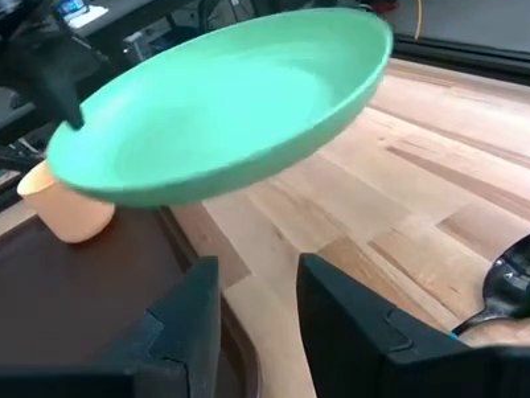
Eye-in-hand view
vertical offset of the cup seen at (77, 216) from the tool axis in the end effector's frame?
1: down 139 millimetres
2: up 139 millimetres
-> 1
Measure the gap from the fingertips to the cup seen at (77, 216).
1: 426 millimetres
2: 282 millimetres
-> 1
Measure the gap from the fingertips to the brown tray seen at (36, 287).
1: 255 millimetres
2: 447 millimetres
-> 2
